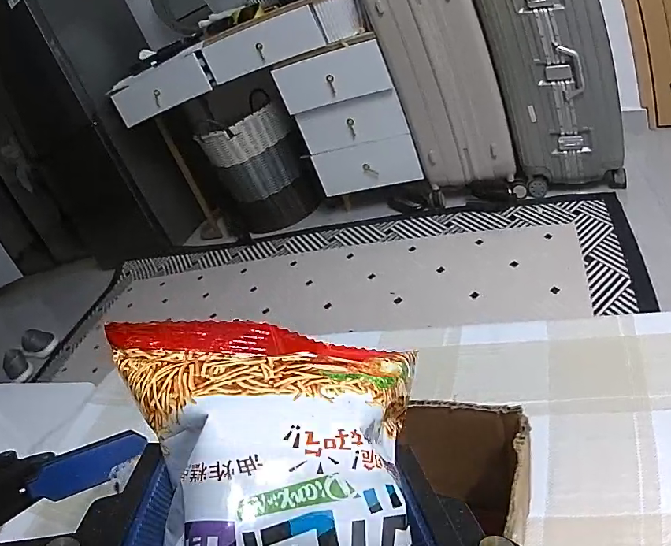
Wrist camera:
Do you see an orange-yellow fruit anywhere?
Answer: No.
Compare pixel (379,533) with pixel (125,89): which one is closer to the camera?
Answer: pixel (379,533)
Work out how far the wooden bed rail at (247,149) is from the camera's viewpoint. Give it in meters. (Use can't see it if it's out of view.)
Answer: can't see it
